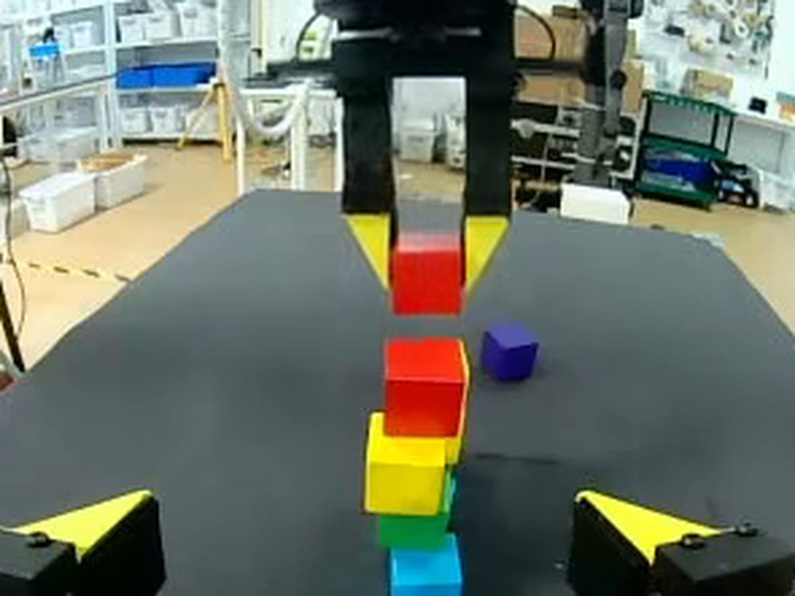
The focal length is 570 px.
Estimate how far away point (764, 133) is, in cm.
400.8
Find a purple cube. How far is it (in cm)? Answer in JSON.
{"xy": [510, 346], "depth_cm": 40.1}
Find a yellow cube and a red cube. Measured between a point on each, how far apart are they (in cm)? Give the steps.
Yellow cube: pixel (402, 467), depth ≈ 21.1 cm
Red cube: pixel (427, 368), depth ≈ 21.6 cm
Offset in the image plane ≈ 3.9 cm
Depth offset = 21.6 − 21.1 = 0.5 cm
Distance = √(offset in the image plane² + depth offset²) = √(3.9² + 0.5²) = 3.9 cm
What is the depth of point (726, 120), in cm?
398.5
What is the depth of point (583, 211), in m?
2.61
